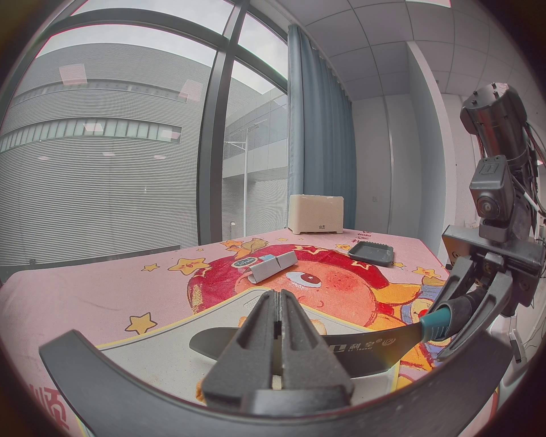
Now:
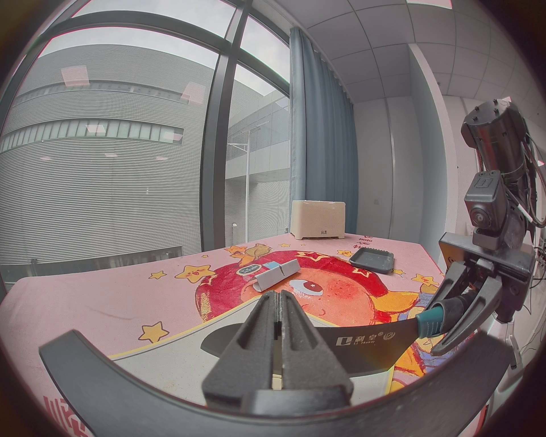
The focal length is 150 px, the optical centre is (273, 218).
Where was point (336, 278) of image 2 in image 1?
[335, 270]
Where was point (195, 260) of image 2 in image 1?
[190, 253]
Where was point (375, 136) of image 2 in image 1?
[374, 134]
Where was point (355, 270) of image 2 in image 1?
[354, 262]
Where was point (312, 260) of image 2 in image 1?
[310, 253]
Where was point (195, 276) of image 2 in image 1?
[189, 268]
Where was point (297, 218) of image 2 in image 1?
[295, 213]
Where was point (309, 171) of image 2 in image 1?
[307, 167]
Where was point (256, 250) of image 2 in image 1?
[252, 244]
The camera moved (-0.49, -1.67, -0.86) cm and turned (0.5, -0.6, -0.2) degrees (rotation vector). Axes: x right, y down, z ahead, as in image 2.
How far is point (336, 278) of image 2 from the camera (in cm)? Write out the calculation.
In image 1: (335, 270)
Lens distortion: too large to triangulate
Depth: about 27.9 cm
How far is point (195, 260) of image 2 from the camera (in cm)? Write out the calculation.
In image 1: (190, 253)
Lens distortion: too large to triangulate
Depth: about 33.9 cm
